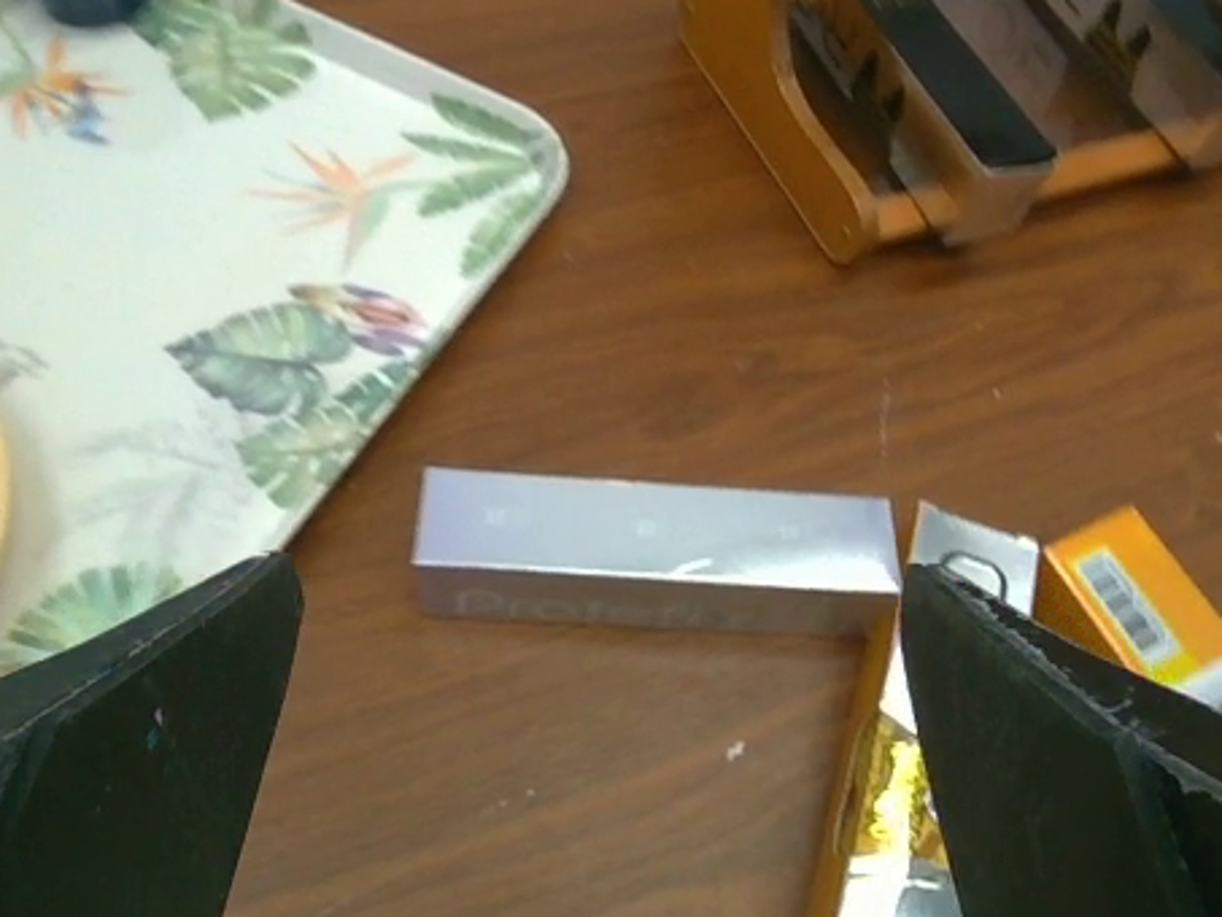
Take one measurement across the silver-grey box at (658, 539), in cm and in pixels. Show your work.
True size: about 5.3 cm
Edge pixels: (652, 627), (662, 485)
Size in the image = sqrt((662 - 652)^2 + (627 - 485)^2) = 142 px
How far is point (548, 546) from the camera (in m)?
0.359
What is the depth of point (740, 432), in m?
0.447
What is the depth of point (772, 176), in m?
0.532
